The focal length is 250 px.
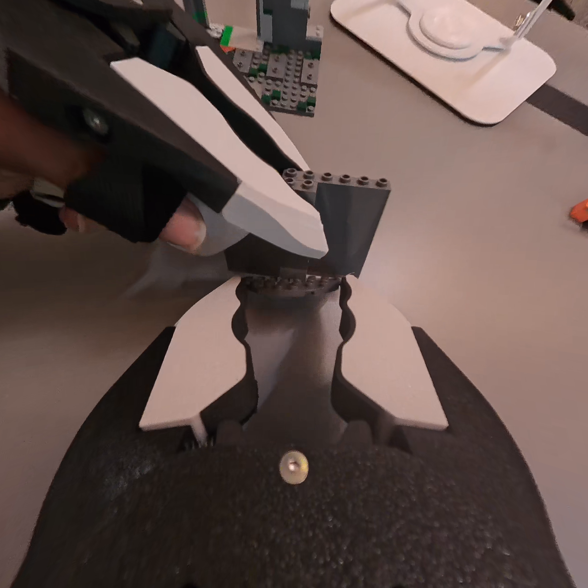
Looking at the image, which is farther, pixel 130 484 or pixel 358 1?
pixel 358 1

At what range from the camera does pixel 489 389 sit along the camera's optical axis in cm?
16.2

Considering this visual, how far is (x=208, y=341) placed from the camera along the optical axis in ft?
0.279

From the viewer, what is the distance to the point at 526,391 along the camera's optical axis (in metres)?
0.164

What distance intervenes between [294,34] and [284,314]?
0.268 m

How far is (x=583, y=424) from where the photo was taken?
0.160 meters

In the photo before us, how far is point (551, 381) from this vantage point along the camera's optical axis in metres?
0.168

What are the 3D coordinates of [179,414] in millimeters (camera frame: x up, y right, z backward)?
(-31, -29, -63)

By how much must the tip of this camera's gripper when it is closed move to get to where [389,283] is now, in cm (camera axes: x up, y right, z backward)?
(-0.1, 6.9, -3.6)

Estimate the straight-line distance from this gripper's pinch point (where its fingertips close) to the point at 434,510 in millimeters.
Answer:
113

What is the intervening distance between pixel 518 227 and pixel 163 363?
0.896 feet

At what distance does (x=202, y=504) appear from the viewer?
0.045m

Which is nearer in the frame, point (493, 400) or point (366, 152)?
point (493, 400)

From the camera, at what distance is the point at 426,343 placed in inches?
3.31

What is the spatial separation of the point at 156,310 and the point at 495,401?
0.746 ft

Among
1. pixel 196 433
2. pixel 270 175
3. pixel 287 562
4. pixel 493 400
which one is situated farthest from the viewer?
pixel 493 400

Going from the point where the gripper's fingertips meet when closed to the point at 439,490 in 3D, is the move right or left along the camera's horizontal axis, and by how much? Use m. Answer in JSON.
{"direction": "right", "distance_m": 0.027}

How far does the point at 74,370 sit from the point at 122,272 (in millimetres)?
64

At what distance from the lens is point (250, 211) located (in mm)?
86

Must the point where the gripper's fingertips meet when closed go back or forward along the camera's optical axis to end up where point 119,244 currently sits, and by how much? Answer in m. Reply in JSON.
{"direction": "forward", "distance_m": 0.027}

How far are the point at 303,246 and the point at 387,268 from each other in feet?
0.331

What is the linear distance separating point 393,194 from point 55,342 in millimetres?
259

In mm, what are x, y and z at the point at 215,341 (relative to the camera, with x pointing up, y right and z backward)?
(-16, -27, -84)

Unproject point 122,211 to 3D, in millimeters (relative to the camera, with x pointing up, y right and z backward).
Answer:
(26, -54, -78)

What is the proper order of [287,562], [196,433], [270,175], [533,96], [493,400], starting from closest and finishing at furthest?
1. [287,562]
2. [196,433]
3. [270,175]
4. [493,400]
5. [533,96]

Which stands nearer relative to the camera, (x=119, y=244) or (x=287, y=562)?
(x=287, y=562)

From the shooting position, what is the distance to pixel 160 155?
66mm
